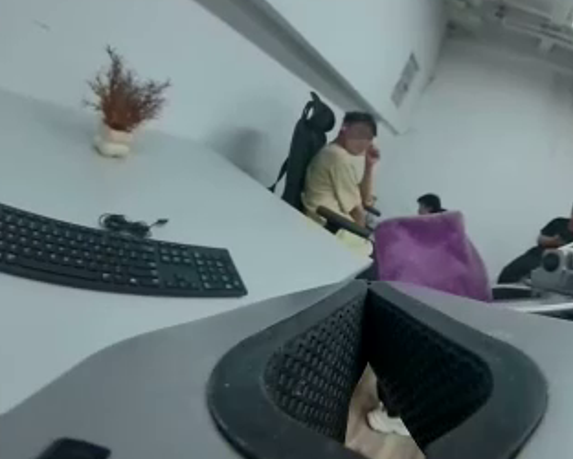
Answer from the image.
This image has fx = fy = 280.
Give me the direct distance from the small potted plant near (116, 98) to point (566, 52). Measure in cm.
418.8

How far into the scene is the cloth near (426, 250), counting from the camera? Measure in cm.
18.7

Which one is more distant from the lens: the small potted plant near (116, 98) or point (404, 101)?
point (404, 101)

Say how much deeper point (566, 52) sits than point (406, 241). Measure in cm.
152.9

Now find how far the cloth near (426, 250) is from point (404, 101). Measure in cm.
307.9

From where this photo was taken, how far away is point (234, 133)? Measure in cm.
151.6

Give me the direct distance from point (241, 204) to point (550, 201). Measure in cm.
329.8

